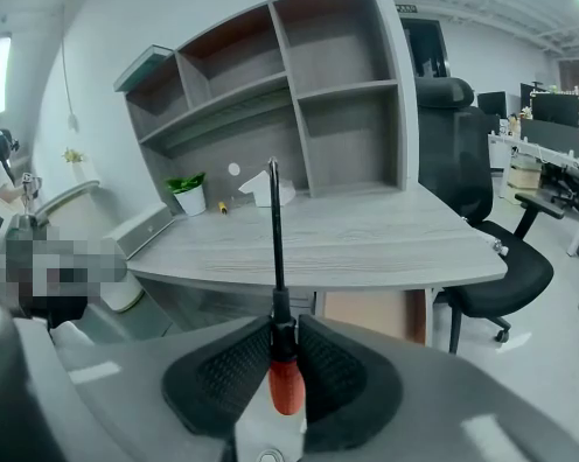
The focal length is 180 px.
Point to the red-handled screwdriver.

<284, 386>

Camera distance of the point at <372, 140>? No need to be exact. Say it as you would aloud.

forty-eight centimetres

